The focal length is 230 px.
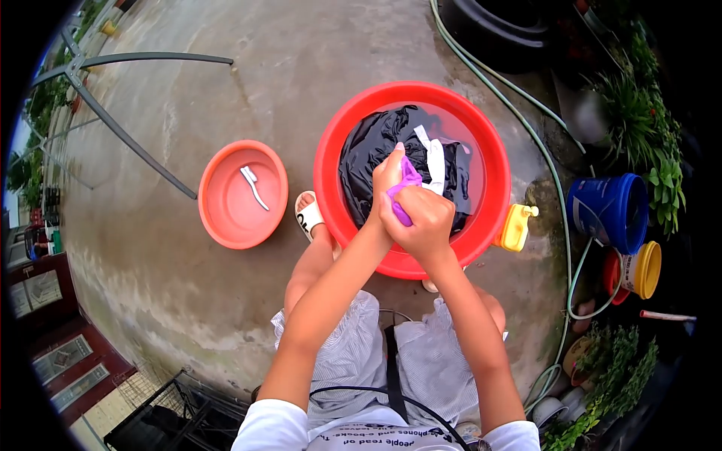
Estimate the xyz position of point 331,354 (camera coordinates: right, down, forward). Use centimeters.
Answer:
(-4.3, 22.8, 35.4)

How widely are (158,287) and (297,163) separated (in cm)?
111.4

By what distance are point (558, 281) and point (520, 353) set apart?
0.394 metres

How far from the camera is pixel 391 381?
467 millimetres

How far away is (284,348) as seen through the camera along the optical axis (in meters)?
0.273

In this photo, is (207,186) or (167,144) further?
(167,144)

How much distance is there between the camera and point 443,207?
238mm

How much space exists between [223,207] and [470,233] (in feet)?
2.856

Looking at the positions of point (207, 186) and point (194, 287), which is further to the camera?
point (194, 287)

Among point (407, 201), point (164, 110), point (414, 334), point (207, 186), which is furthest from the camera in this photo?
point (164, 110)

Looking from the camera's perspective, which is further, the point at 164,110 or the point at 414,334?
the point at 164,110

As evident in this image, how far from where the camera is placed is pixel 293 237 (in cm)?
83.0

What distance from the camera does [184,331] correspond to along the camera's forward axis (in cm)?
94.8

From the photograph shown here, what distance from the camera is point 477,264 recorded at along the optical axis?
0.789 meters

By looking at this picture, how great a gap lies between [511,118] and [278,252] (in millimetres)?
1092

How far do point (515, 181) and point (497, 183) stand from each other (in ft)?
0.761

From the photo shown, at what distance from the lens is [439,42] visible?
75.0cm

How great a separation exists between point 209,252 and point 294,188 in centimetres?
51.6

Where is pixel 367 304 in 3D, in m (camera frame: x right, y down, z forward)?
(0.025, 0.184, 0.504)

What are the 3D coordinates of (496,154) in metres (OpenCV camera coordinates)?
(0.435, -0.212, 0.604)

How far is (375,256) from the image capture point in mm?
283

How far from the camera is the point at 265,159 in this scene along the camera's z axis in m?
0.794

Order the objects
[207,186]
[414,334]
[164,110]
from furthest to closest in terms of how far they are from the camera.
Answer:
1. [164,110]
2. [207,186]
3. [414,334]
